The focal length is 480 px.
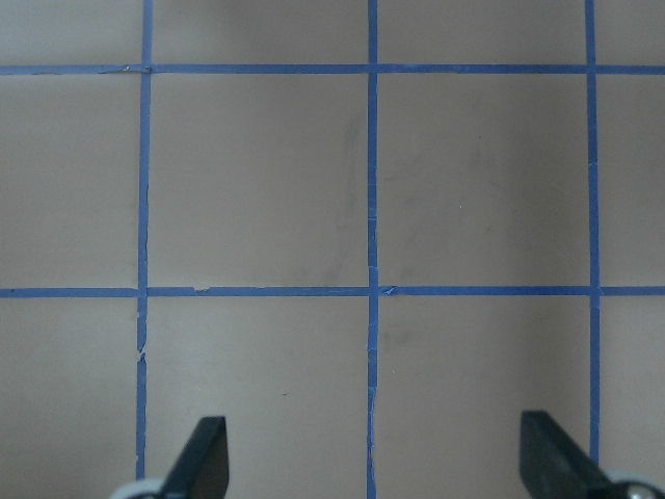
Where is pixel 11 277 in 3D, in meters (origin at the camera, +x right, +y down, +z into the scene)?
(-0.339, 0.027, 0.505)

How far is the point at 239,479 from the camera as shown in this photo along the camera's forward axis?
50.5 centimetres

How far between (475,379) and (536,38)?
1.214 ft

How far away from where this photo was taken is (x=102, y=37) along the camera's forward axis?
1.679ft

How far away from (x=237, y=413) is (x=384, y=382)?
0.158m

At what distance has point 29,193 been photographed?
508 millimetres

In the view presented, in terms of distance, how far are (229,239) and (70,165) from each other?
0.608 ft

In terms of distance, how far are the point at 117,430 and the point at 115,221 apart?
21.9 centimetres

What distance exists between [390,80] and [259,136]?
5.96 inches

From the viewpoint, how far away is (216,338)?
0.507m

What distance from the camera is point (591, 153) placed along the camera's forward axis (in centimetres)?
51.4

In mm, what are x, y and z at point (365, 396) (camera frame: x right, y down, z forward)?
(33, 153, 508)

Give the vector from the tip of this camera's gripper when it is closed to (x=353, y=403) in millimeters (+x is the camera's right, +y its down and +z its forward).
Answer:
(9, 103, 347)

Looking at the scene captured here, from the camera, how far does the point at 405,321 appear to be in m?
0.510

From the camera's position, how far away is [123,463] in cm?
50.3

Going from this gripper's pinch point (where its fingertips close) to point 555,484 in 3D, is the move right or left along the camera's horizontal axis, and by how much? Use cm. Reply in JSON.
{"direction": "right", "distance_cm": 4.4}

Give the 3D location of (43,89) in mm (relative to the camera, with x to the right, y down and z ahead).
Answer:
(-309, -171, 510)

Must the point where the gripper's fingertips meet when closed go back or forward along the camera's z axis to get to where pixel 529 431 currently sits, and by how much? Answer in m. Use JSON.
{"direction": "back", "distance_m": 0.022}

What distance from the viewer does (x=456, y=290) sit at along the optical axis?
1.676 feet

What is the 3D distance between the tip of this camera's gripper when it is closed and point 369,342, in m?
0.352

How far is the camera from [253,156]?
1.676 feet

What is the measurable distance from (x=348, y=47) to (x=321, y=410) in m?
0.385
